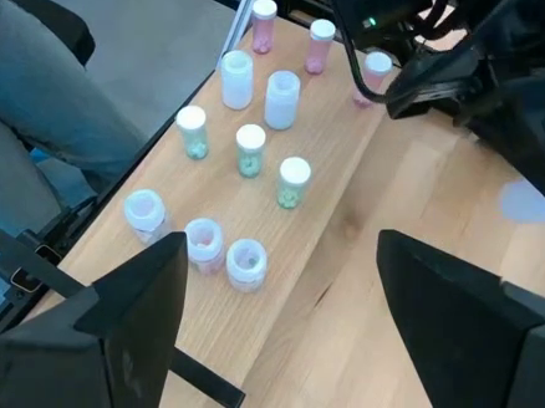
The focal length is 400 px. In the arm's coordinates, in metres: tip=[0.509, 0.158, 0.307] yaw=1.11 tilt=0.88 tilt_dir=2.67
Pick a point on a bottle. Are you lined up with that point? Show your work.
Bottle: at (249, 136)
Going straight down, the gripper lands at: (264, 365)
Gap right in the image ≈ -0.017 m
Gap up in the image ≈ 0.183 m
Image right, in the arm's axes = (cos(yaw), sin(yaw)) = (cos(1.11), sin(1.11)) = (0.445, 0.896)
Image up, in the arm's axes = (-sin(yaw), cos(yaw)) = (-0.896, 0.445)
Move = gap right × image right + gap up × image up = -0.017 × (0.445, 0.896) + 0.183 × (-0.896, 0.445) = (-0.172, 0.066) m
Goal = tip + move = (0.509, 0.158) + (-0.172, 0.066) = (0.337, 0.224) m
Length of the move = √((-0.172)² + 0.066²) = 0.184 m
Lined up (within 0.02 m)? 0.184 ≥ 0.02, so no
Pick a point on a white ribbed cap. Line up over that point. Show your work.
White ribbed cap: at (144, 208)
Going straight down, the gripper lands at: (264, 365)
Gap right in the image ≈ -0.107 m
Gap up in the image ≈ 0.115 m
Image right, in the arm's axes = (cos(yaw), sin(yaw)) = (cos(1.11), sin(1.11)) = (0.445, 0.896)
Image up, in the arm's axes = (-sin(yaw), cos(yaw)) = (-0.896, 0.445)
Move = gap right × image right + gap up × image up = -0.107 × (0.445, 0.896) + 0.115 × (-0.896, 0.445) = (-0.151, -0.045) m
Goal = tip + move = (0.509, 0.158) + (-0.151, -0.045) = (0.358, 0.113) m
Length of the move = √((-0.151)² + (-0.045)²) = 0.158 m
Lined up to begin with (within 0.02 m)? 0.158 ≥ 0.02, so no
